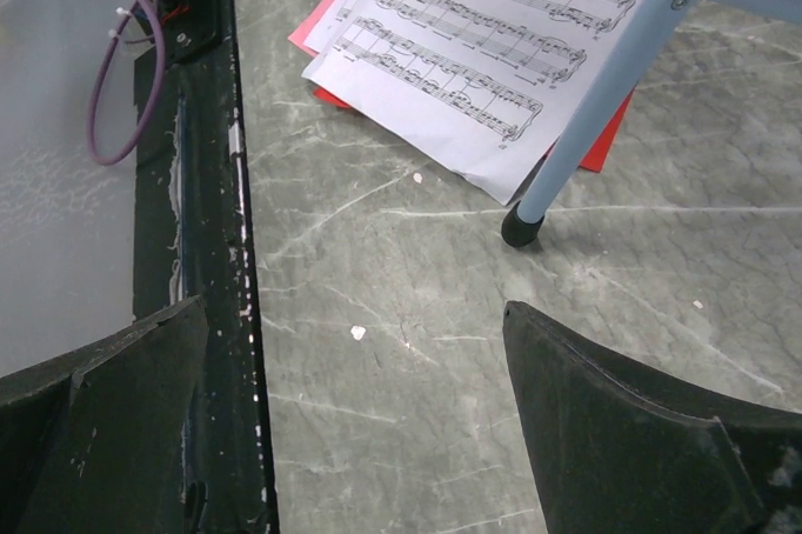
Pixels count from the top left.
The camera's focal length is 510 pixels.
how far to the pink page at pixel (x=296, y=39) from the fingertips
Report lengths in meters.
0.353
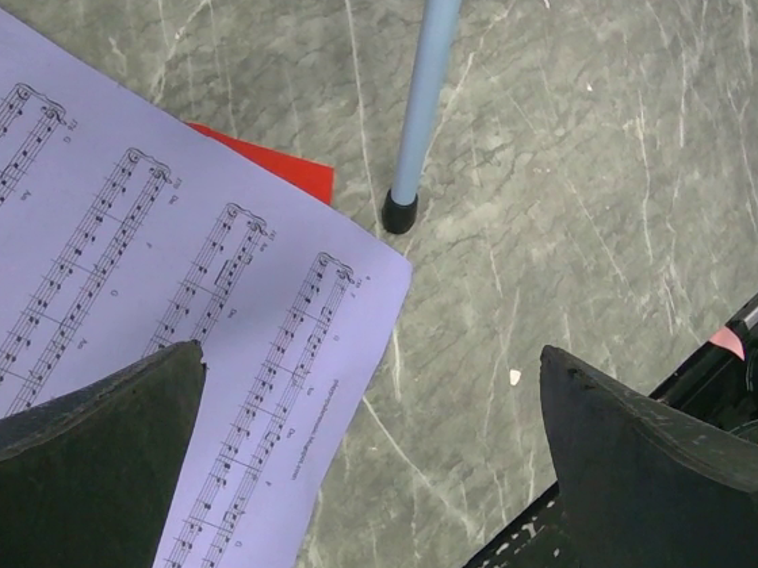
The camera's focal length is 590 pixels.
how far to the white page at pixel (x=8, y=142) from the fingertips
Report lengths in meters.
0.213
